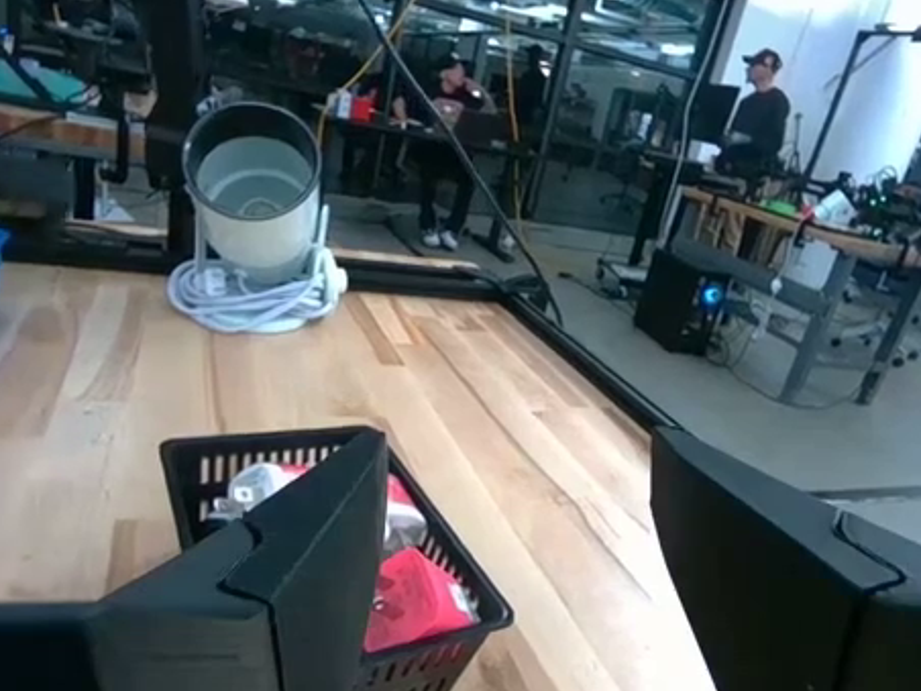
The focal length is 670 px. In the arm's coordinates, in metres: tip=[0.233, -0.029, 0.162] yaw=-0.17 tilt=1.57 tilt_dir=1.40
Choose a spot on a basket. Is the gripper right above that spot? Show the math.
Basket: at (412, 673)
Going straight down, the gripper lands: below the image
Gap right in the image ~ -0.007 m
Gap up in the image ~ 0.100 m
Image right, in the arm's axes = (cos(yaw), sin(yaw)) = (cos(-0.17), sin(-0.17)) = (0.986, -0.169)
Image up, in the arm's axes = (-sin(yaw), cos(yaw)) = (0.169, 0.986)
Move = gap right * image right + gap up * image up = -0.007 * (0.986, -0.169) + 0.100 * (0.169, 0.986) = (0.010, 0.100) m
Goal = tip + move = (0.233, -0.029) + (0.010, 0.100) = (0.243, 0.071) m
Length of the move = sqrt(0.010**2 + 0.100**2) = 0.100 m
Lined up (within 0.02 m)? 0.100 >= 0.02, so no
